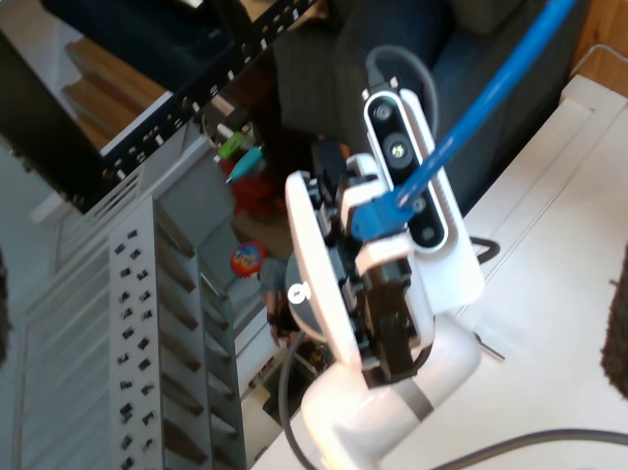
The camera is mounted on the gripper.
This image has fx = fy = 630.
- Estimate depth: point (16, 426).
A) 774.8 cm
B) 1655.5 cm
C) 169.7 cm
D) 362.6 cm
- D
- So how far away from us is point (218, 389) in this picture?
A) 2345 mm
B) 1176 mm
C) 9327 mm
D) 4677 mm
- D
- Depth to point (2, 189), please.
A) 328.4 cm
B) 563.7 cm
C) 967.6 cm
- A
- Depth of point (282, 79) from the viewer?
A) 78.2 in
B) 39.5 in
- A
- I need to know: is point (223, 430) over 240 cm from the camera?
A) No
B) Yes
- B
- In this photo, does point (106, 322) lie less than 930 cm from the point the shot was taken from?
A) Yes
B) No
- A
